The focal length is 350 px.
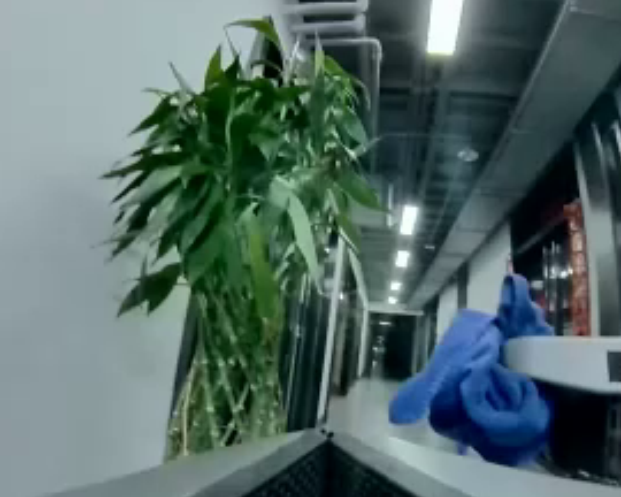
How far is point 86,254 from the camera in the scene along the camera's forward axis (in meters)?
0.752

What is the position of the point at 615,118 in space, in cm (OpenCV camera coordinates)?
(243.5, -108.5, 215.6)

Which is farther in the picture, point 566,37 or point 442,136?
point 442,136

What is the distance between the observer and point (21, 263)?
1.914ft

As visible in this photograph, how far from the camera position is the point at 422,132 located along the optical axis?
10.837 ft

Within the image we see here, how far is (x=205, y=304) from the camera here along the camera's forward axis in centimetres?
73.7

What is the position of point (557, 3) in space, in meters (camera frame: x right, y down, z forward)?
(1.639, -1.681, 1.760)

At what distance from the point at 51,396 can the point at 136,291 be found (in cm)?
31.7

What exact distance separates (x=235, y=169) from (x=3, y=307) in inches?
21.28

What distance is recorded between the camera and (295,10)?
1.863 metres

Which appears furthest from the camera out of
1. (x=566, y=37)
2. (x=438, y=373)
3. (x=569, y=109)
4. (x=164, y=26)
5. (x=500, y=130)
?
(x=500, y=130)

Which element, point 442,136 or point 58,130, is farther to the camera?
point 442,136

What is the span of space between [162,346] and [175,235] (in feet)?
1.995

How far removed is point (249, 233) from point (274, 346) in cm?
33.5

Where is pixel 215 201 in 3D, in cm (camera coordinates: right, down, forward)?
(-16.8, -8.4, 59.9)

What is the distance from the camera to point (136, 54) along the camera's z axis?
838 mm

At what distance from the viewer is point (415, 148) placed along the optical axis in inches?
140.40

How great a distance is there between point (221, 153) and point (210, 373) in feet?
1.549

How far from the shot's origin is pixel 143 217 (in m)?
0.646

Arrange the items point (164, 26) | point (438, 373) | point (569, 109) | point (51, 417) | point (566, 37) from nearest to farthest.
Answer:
point (438, 373) → point (51, 417) → point (164, 26) → point (566, 37) → point (569, 109)

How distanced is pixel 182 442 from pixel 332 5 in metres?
2.228

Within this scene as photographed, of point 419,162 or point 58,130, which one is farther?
point 419,162

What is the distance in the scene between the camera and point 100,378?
0.790m
